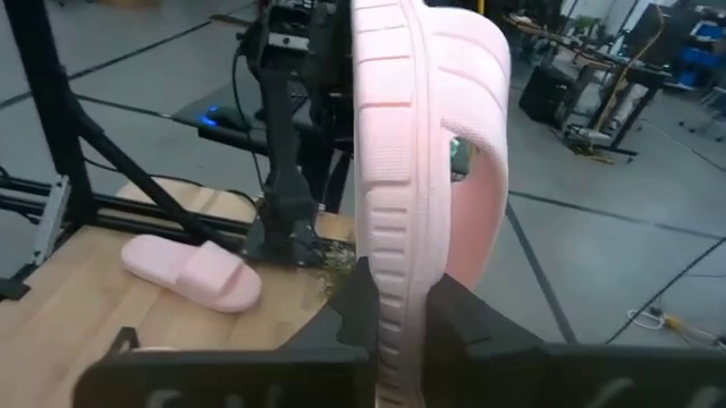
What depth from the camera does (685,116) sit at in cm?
483.4

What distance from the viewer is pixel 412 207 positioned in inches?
3.36

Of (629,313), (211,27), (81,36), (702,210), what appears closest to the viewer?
(629,313)

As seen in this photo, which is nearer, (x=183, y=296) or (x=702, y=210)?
(x=183, y=296)

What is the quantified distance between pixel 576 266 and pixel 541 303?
513 mm

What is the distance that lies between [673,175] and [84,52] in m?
6.25

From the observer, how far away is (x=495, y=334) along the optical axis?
62 millimetres

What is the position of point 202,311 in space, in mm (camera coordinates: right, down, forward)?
(-258, 171, 601)

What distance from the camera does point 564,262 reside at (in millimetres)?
2356

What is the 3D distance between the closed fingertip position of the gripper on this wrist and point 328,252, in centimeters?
64.2

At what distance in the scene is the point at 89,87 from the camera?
296.5 centimetres

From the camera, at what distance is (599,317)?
78.84 inches

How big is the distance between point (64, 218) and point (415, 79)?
80.0 centimetres

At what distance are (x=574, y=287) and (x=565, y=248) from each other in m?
0.38

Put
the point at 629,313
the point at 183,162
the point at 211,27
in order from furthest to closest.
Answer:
1. the point at 211,27
2. the point at 183,162
3. the point at 629,313

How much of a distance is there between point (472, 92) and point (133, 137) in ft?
9.74

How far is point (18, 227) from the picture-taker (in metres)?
0.66

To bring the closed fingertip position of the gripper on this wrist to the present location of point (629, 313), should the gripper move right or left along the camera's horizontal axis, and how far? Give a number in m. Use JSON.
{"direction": "right", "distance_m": 1.523}

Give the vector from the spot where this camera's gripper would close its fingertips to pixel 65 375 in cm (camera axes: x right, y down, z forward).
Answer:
(-39.8, 20.4, 37.0)

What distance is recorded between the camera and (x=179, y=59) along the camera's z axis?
391.4 centimetres

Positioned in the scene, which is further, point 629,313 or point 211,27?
point 211,27

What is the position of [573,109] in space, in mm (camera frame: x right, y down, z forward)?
(2445, -1117, 4179)

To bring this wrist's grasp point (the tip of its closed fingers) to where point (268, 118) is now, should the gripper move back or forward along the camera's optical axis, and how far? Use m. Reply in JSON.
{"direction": "forward", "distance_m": 0.496}

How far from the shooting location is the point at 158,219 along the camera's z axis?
28.81 inches

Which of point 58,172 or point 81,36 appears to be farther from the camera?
point 81,36

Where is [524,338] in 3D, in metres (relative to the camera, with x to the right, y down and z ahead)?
(0.028, 0.022, 0.061)

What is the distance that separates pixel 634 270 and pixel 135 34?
5.43 meters
